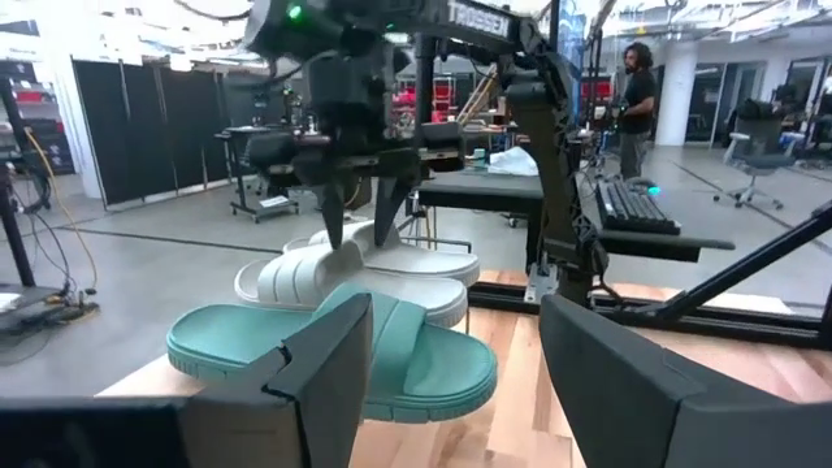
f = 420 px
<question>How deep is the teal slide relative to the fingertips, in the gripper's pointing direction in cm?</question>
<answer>Approx. 15.9 cm.</answer>
